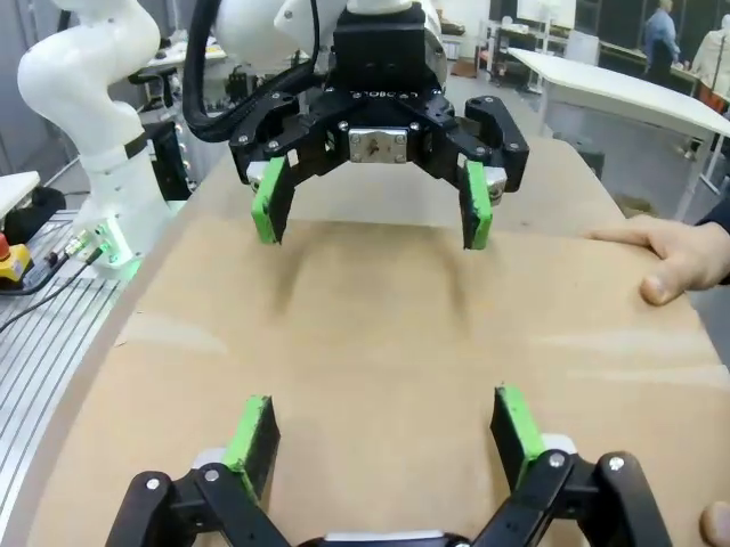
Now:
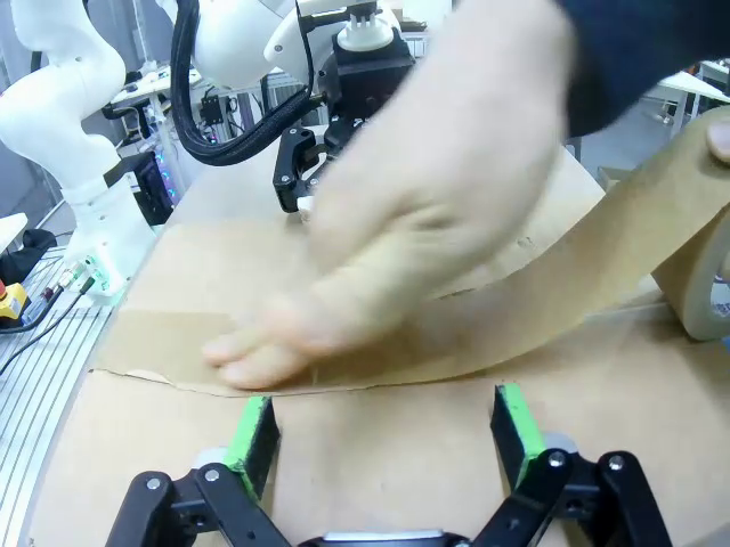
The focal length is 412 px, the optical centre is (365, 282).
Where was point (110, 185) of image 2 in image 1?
[130, 156]
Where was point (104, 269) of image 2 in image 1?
[113, 241]
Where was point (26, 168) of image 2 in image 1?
[43, 124]
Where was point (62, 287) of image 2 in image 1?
[68, 255]
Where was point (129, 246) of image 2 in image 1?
[142, 221]
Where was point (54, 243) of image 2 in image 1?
[62, 204]
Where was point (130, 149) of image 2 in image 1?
[151, 116]
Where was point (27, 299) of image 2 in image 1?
[31, 261]
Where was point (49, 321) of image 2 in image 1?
[51, 288]
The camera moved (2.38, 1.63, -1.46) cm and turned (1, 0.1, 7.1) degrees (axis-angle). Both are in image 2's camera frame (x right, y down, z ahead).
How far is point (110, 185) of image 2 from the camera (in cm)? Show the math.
Same point in image 1: (130, 156)
Lens distortion: too large to triangulate
Depth by eye ≈ 52.1 cm
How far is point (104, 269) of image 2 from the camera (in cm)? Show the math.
Same point in image 1: (113, 241)
Lens distortion: too large to triangulate
Depth by eye ≈ 57.0 cm
